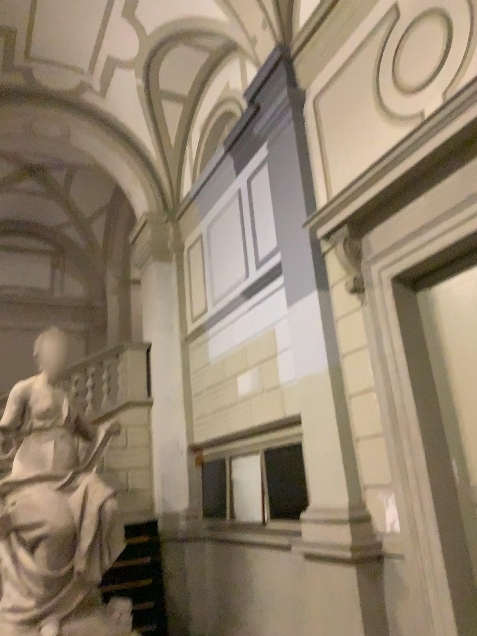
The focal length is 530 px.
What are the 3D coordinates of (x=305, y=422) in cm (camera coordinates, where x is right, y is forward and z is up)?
(61, 479, -100)

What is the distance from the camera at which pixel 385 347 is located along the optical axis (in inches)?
164

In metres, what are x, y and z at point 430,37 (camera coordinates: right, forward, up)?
(1.44, 3.97, 2.05)

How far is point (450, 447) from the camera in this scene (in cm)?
384

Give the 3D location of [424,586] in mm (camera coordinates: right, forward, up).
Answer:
(1300, 3682, -1908)

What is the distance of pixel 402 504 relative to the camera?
3883 mm

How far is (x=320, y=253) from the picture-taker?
4.95 metres

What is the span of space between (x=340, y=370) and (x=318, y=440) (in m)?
0.65

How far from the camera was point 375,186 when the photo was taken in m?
4.10

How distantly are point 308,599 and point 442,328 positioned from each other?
102 inches

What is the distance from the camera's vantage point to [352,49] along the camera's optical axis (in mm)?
4898

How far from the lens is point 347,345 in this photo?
458cm

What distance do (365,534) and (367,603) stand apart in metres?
0.49

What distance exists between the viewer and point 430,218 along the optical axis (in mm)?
3850

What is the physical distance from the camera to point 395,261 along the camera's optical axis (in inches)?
164

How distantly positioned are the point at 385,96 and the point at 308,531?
3.67 meters
